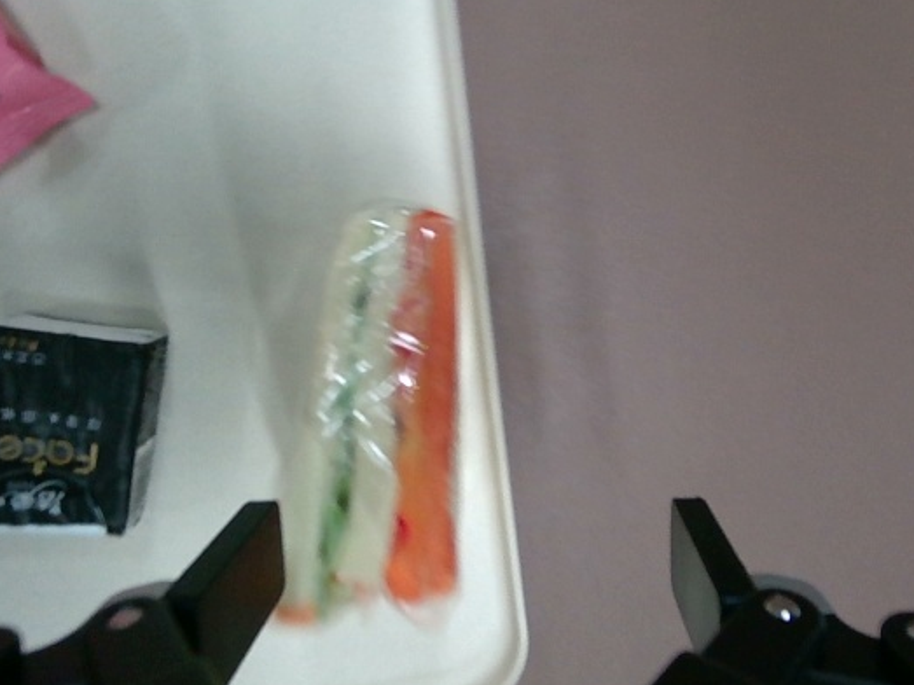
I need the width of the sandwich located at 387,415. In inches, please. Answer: Around 2.2in across.
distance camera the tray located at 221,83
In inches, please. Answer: The camera is 10.0in from the tray located at 221,83.
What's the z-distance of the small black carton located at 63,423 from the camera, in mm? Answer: Somewhere near 228mm.
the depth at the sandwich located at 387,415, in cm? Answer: It's about 24.7cm away.
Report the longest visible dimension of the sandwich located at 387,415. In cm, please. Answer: I'd say 15.1cm.
